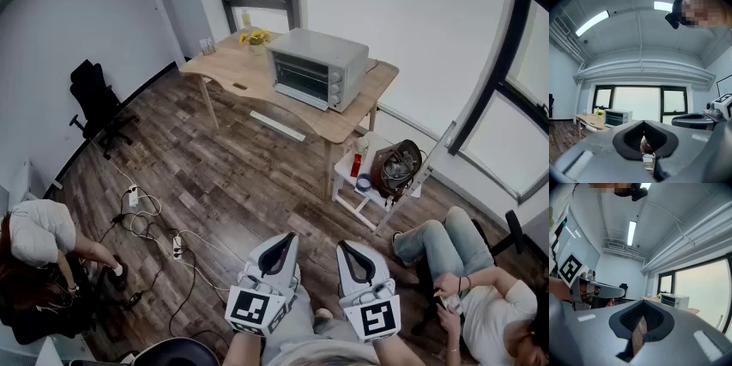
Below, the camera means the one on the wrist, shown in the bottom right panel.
The depth gap between the toaster oven @ (674, 300) and the farther spot at pixel (637, 266) is 2.88 m.
Taking depth into account, the toaster oven @ (674, 300) and the spot at pixel (662, 267) are 1.67 m apart.
Along the optical axis, the spot at pixel (617, 283) is offset behind the spot at pixel (682, 296) by 2.41 m.
